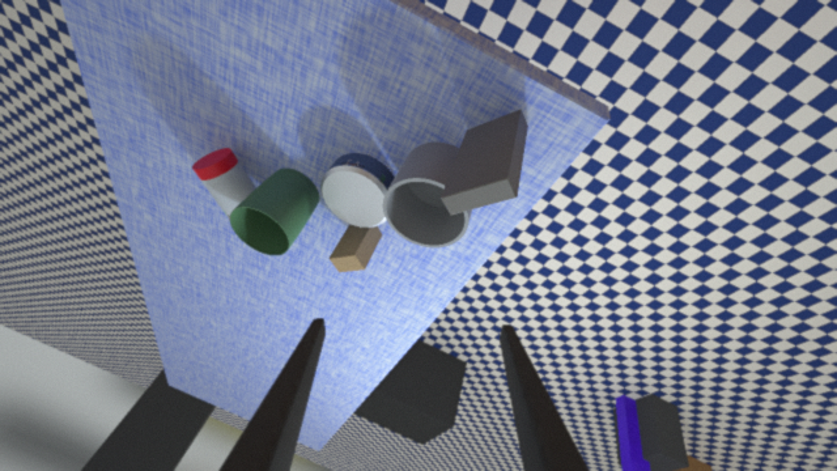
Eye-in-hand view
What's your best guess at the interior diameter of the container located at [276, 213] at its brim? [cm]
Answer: 7.1 centimeters.
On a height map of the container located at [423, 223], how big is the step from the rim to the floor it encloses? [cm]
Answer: 6.3 centimeters.
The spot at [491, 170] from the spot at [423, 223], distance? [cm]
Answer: 14.7 centimeters.
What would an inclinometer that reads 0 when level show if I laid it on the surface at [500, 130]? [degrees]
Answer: 90°.
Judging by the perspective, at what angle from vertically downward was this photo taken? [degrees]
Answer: 46°.
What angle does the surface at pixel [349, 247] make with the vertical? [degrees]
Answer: 0°.
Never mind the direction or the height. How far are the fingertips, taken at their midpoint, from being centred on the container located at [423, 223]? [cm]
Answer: 11.9 centimeters.
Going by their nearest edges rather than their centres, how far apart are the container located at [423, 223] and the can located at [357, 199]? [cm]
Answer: 0.7 centimeters.
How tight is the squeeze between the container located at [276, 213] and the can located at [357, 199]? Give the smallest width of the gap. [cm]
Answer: 2.6 centimeters.
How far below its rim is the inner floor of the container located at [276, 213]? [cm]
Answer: 8.0 centimeters.
